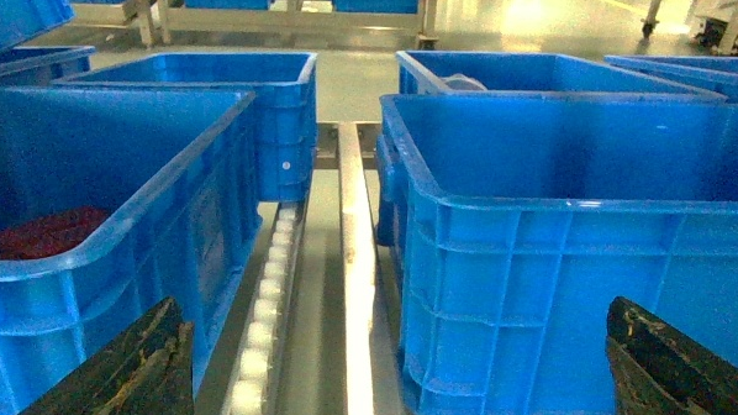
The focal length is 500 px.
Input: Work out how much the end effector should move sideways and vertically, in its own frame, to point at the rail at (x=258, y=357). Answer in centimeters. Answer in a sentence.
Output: It's 8.8cm to the left and 24.4cm down in the gripper's frame.
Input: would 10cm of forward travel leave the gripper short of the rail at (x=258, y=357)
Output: Yes
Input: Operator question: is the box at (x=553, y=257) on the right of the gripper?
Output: Yes
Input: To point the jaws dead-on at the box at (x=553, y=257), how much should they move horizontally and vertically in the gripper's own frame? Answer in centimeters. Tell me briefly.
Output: Move 10.2cm to the right and 9.6cm down.
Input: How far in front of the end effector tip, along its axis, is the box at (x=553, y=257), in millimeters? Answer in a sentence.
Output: For the fingertips to be even with the box at (x=553, y=257), the arm must advance 151mm.
